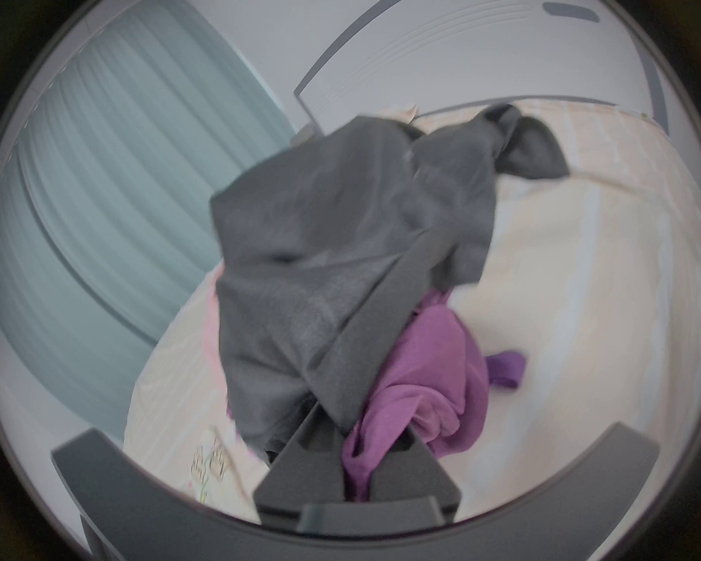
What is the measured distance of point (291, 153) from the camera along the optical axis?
0.175m

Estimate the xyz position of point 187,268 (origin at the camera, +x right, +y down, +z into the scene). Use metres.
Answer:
(-1.027, -0.079, 0.958)

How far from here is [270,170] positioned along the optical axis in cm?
17.0

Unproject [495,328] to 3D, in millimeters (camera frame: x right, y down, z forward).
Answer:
(88, 28, 95)

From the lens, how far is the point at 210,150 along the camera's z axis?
2.753 ft

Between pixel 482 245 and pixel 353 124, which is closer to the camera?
pixel 482 245

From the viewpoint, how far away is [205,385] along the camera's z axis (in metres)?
0.223

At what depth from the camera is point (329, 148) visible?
0.173 m

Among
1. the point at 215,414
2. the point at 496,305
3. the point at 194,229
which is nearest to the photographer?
the point at 496,305

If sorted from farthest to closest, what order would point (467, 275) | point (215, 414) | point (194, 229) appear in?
point (194, 229) → point (215, 414) → point (467, 275)

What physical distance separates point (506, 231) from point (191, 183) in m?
1.394

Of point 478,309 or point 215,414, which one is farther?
point 215,414

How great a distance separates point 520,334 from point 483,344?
0.077ft

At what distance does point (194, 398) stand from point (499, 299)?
0.408 meters

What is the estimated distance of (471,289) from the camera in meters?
0.119

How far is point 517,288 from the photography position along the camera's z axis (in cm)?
9.9

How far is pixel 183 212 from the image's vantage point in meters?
0.863

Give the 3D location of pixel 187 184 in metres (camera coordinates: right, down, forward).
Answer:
(-0.965, -0.570, 0.823)

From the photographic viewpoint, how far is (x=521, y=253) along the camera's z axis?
108mm

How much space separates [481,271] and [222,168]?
54.39 inches

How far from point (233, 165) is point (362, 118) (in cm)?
119.4

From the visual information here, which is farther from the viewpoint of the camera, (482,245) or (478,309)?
(482,245)
